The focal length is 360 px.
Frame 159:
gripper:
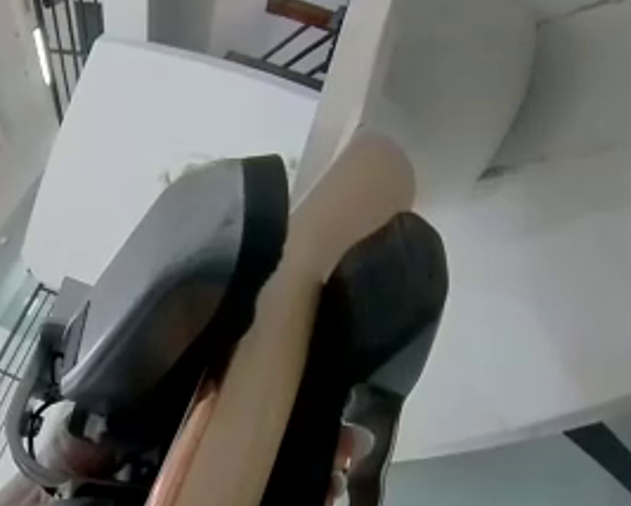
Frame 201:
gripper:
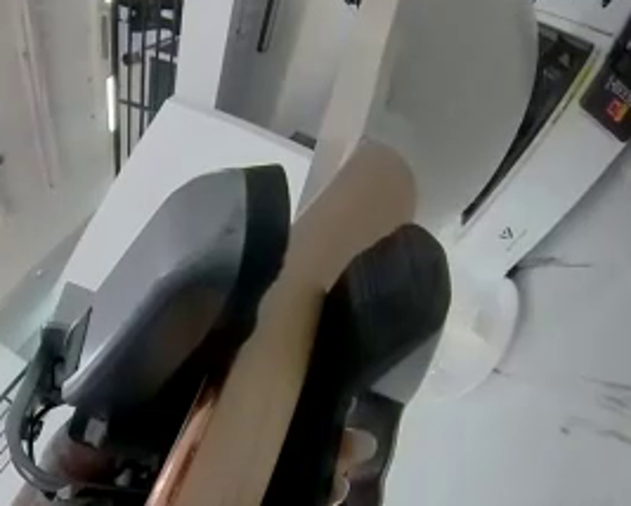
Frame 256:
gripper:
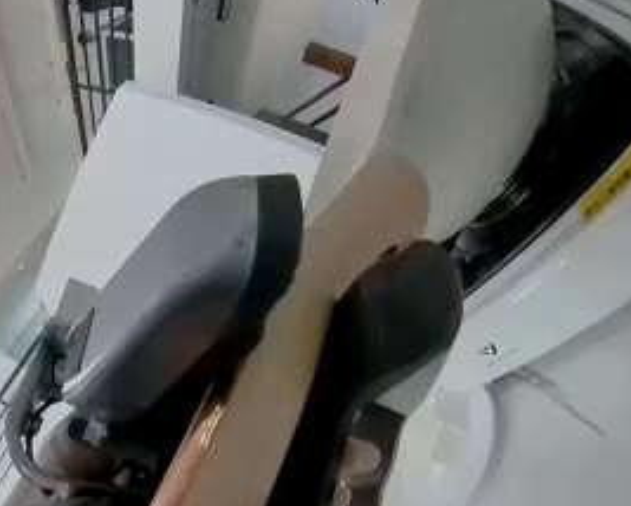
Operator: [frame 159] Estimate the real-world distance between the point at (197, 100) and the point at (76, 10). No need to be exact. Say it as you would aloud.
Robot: Two hundred sixty-two centimetres.
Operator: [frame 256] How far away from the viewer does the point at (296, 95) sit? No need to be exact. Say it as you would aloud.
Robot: Four hundred twenty-nine centimetres.
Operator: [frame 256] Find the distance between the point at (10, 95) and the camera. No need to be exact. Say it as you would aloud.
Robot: Four hundred forty-seven centimetres.
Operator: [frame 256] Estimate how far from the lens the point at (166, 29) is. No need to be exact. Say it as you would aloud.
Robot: Two hundred eighty centimetres.
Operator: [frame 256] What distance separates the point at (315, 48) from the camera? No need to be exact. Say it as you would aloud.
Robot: Two hundred eighty-two centimetres.
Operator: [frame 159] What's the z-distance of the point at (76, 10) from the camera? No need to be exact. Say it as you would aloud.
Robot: Three hundred three centimetres.
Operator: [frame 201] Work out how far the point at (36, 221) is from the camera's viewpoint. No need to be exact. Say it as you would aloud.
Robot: Five hundred fifty-two centimetres.
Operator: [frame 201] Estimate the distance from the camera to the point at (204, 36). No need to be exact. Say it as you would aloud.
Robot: Three hundred six centimetres.
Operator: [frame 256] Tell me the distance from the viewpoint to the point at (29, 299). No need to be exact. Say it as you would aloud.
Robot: Four hundred fifty-seven centimetres.
